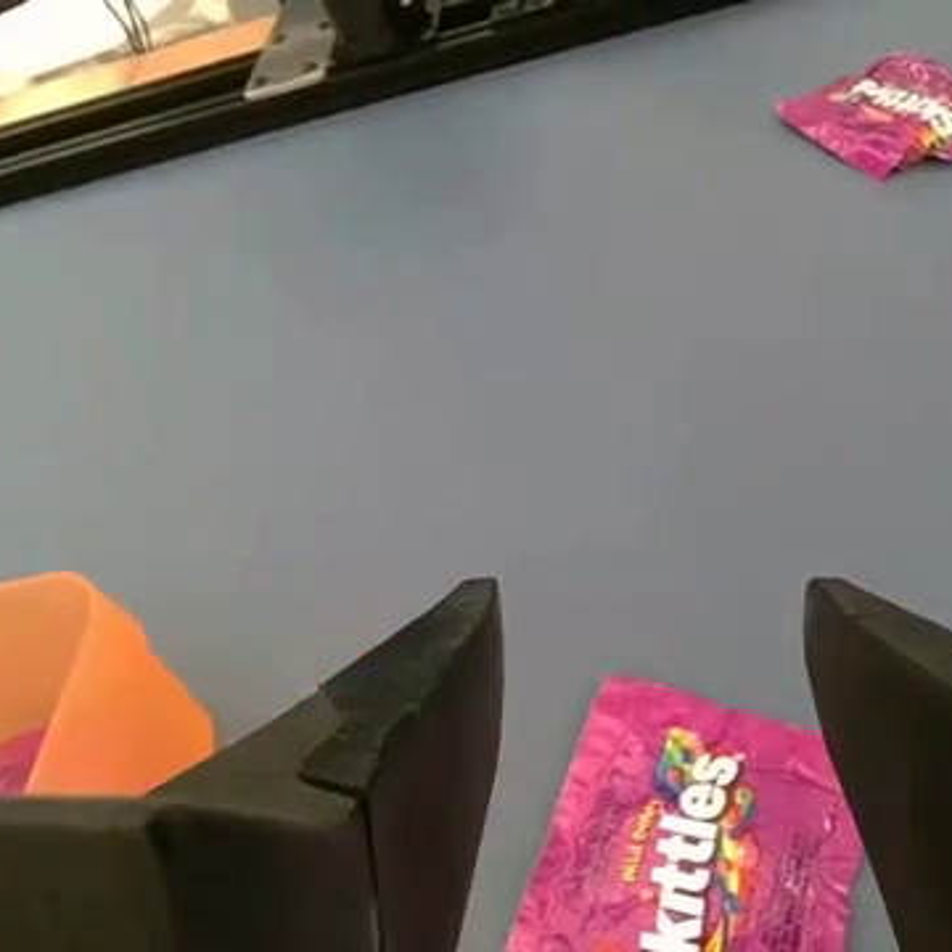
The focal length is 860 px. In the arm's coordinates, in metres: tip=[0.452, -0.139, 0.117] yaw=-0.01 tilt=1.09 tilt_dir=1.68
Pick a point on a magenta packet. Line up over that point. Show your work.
Magenta packet: at (702, 858)
Where the gripper would land: (731, 898)
Offset right in the image ≈ -0.006 m
Offset up in the image ≈ 0.009 m
Image right, in the arm's axes = (cos(yaw), sin(yaw)) = (cos(-0.01), sin(-0.01)) = (1.000, -0.010)
Image up, in the arm's axes = (-sin(yaw), cos(yaw)) = (0.010, 1.000)
Move = offset right · image right + offset up · image up = -0.006 · (1.000, -0.010) + 0.009 · (0.010, 1.000) = (-0.006, 0.009) m
Goal = tip + move = (0.452, -0.139) + (-0.006, 0.009) = (0.446, -0.130) m
Length of the move = √((-0.006)² + 0.009²) = 0.011 m
Lined up before the move (within 0.02 m)? 0.011 < 0.02, so yes
